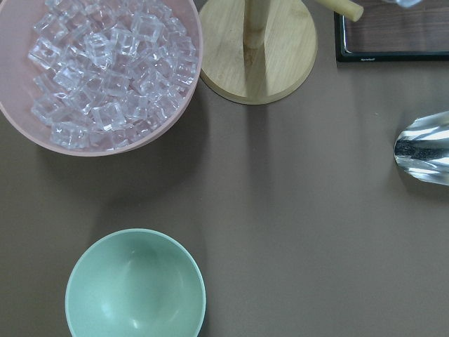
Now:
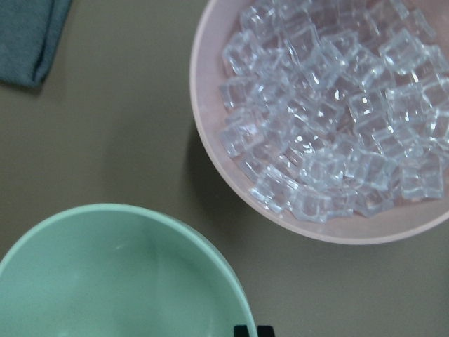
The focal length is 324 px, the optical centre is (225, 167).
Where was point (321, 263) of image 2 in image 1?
[156, 192]
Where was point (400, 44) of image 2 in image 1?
[144, 22]
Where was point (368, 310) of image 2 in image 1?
[197, 217]
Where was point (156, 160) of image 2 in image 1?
[17, 149]
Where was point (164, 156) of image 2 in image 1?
[23, 144]
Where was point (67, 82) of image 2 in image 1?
out of view
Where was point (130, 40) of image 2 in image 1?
out of view
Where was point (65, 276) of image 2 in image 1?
out of view
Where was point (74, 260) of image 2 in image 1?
out of view
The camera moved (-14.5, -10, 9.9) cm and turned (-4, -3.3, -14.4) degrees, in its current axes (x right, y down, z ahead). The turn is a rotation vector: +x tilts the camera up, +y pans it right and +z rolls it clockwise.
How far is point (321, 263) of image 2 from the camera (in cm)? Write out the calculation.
In image 1: (156, 192)
Lens distortion: small
Corrected for the turn = (156, 192) rotated by (4, 3.3, 14.4) degrees = (174, 154)
Shift in x = 174 - 321 = -147 px
Pixels from centre = 174 - 225 = -51 px
Depth = (focal length × move right - pixels from centre × move ahead) / shift = (324 × (-14.5) - (-51) × 9.9) / (-147) = (-4698 - (-504.9)) / (-147) = -4193.1 / (-147) = 28.5 cm
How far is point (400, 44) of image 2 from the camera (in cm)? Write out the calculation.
In image 1: (144, 22)
Lens distortion: small
Corrected for the turn = (144, 22) rotated by (4, 3.3, 14.4) degrees = (203, -18)
Shift in x = 203 - 400 = -197 px
Pixels from centre = 203 - 225 = -22 px
Depth = (focal length × move right - pixels from centre × move ahead) / shift = (324 × (-14.5) - (-22) × 9.9) / (-197) = (-4698 - (-217.8)) / (-197) = -4480.2 / (-197) = 22.7 cm
